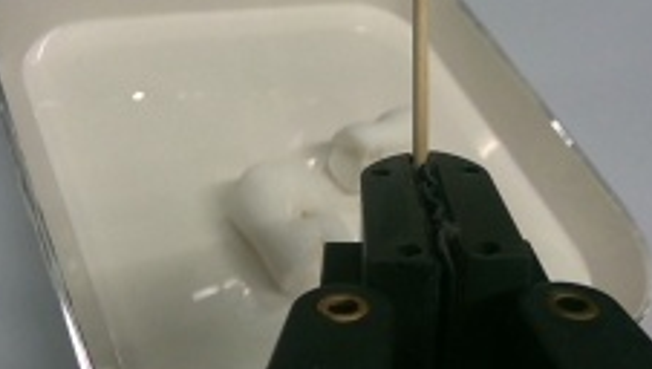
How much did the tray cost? Can't tell from the photo.
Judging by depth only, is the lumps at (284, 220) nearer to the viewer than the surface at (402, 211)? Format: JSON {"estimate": false}
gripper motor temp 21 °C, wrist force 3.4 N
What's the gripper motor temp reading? 21 °C.
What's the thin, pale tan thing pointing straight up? It looks like a thin wooden stick or skewer.
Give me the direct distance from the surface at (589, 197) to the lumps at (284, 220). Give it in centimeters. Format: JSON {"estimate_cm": 9.5}
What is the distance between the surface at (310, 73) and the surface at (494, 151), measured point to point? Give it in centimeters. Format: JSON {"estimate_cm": 6.5}
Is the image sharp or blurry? Somewhat blurry and low-res.
